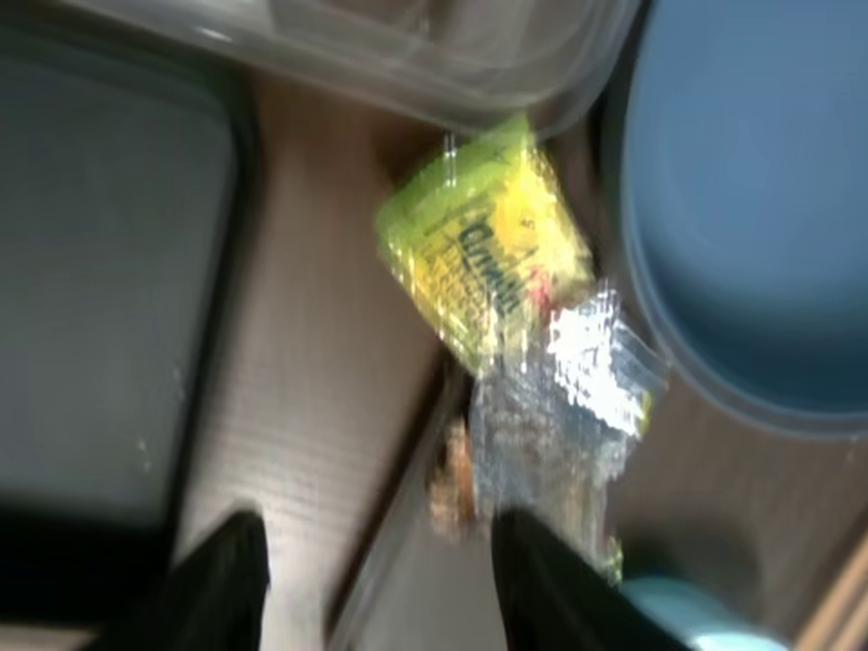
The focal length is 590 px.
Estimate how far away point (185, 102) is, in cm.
18.1
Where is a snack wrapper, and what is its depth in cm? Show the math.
Position in the image: (481, 243)
Edge pixels: (409, 294), (563, 203)
Size in the image = √((563 − 409)² + (294 − 203)²) = 179 px
True size ≈ 5.7 cm
Depth = focal length × true size ÷ size in the image = 590 × 5.7 ÷ 179 = 18.8 cm
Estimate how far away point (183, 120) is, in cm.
18.2
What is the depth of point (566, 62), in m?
0.20
